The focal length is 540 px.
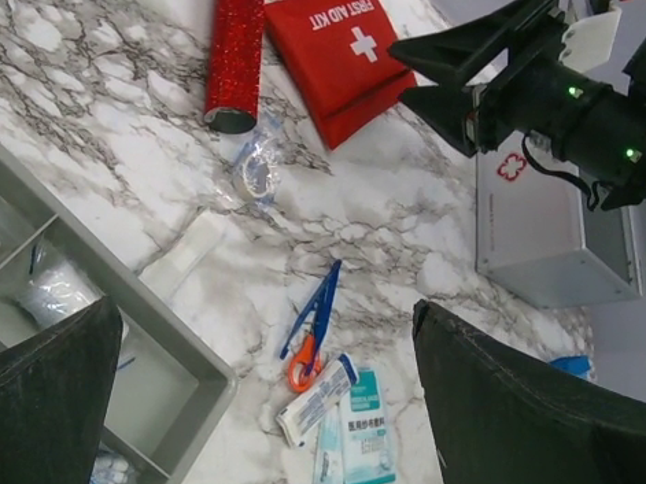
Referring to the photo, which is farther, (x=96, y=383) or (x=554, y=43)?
(x=554, y=43)

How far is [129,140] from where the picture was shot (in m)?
0.35

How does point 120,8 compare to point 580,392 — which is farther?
point 120,8

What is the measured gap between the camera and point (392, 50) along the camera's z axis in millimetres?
440

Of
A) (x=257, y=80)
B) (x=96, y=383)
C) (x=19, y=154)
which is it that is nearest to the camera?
(x=96, y=383)

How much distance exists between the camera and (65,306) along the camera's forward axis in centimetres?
26.7

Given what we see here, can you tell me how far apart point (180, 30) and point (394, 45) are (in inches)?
6.72

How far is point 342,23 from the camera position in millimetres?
507

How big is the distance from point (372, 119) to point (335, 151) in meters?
0.06

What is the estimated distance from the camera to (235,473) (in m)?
0.35

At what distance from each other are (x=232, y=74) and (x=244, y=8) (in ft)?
0.20

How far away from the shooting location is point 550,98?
39.6 centimetres

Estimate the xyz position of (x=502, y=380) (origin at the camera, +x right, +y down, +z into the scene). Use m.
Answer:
(0.030, 0.023, 0.091)

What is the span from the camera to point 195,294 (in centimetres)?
36.2

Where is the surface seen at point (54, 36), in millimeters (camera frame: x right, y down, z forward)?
(-172, -131, 331)

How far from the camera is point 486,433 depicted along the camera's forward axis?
97 mm

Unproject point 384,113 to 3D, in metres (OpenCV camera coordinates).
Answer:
(0.064, -0.135, 0.571)

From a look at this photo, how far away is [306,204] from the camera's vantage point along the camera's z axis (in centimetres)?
45.7

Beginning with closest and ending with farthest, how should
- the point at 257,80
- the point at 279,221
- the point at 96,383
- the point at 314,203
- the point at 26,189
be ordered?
the point at 96,383 → the point at 26,189 → the point at 257,80 → the point at 279,221 → the point at 314,203

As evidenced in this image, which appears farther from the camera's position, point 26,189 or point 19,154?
point 19,154

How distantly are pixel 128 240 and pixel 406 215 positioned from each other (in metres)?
0.30

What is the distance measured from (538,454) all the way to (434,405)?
5.4 cm

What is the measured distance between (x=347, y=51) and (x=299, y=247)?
196 mm
